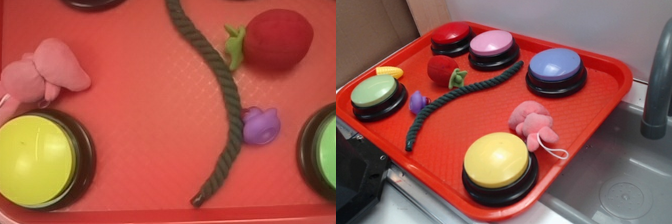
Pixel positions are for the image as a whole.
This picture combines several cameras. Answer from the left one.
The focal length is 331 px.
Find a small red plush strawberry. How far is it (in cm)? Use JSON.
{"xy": [277, 39], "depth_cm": 24.4}
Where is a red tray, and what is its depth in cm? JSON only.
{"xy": [145, 101], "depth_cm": 28.5}
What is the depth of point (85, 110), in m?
0.284
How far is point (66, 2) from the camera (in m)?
0.281
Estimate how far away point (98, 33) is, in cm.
28.7
